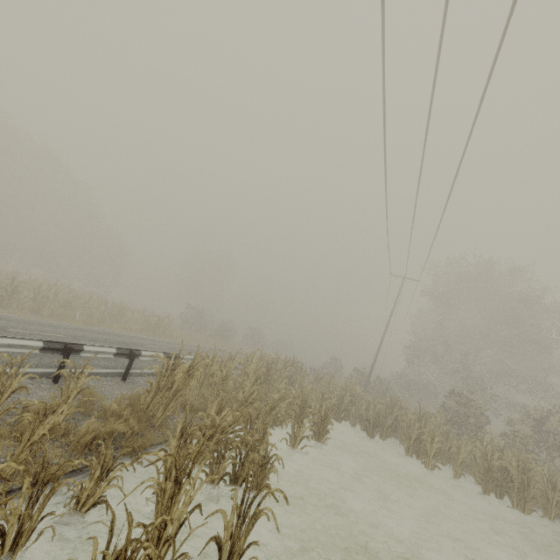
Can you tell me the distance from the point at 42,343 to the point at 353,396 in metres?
13.3

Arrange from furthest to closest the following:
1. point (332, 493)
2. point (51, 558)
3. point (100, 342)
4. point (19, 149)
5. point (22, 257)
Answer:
point (22, 257), point (19, 149), point (100, 342), point (332, 493), point (51, 558)

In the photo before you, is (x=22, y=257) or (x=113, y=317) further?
(x=22, y=257)

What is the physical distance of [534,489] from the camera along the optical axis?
9.08m

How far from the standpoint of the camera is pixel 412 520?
742 centimetres

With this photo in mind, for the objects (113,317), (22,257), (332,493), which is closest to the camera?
(332,493)

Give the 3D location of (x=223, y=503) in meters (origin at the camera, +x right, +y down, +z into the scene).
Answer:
(-1.13, 4.49, 5.62)

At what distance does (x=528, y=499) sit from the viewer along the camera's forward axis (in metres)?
8.88

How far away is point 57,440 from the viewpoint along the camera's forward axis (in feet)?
15.0

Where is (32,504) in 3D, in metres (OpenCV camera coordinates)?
(-2.59, 2.35, 2.94)

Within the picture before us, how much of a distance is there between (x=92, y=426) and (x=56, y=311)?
14647 mm

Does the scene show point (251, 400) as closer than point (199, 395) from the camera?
Yes

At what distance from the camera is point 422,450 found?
10781 millimetres

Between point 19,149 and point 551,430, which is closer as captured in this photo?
point 551,430

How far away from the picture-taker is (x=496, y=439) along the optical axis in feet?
71.8

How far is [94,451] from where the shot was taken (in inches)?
188

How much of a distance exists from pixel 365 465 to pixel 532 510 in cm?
506

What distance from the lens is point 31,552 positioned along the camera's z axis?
337 cm

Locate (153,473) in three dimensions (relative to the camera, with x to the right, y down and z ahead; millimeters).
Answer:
(-2434, 3731, 5391)
